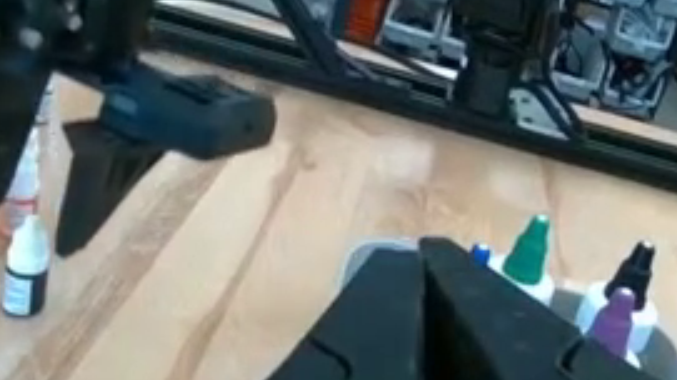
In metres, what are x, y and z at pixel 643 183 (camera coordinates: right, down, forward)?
(0.268, -0.006, 0.712)

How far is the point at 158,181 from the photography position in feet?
1.696

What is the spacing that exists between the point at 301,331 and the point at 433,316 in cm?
33.7

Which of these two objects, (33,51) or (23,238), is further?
(23,238)

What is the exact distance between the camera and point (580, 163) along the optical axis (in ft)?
2.347

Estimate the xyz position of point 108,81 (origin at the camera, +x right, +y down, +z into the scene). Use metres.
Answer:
(-0.089, -0.042, 0.312)

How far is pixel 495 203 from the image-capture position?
0.605 m

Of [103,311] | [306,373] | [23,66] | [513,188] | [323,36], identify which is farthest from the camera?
[323,36]

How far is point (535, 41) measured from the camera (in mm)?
685

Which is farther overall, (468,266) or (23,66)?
(23,66)

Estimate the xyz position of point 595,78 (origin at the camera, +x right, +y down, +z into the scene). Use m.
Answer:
(0.697, -0.302, 2.176)

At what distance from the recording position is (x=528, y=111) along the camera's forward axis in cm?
73.7

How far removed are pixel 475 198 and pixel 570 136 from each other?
163 mm

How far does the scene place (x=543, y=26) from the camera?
0.677m

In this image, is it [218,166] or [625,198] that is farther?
[625,198]

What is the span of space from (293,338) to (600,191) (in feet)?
1.192

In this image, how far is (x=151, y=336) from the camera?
1.269 ft

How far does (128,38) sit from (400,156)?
0.357m

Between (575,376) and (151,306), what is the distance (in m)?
0.359

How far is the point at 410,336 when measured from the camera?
3.02 inches

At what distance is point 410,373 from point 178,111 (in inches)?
9.43

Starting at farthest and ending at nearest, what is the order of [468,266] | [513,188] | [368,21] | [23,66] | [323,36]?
1. [368,21]
2. [323,36]
3. [513,188]
4. [23,66]
5. [468,266]

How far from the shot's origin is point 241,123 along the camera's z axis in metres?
0.307
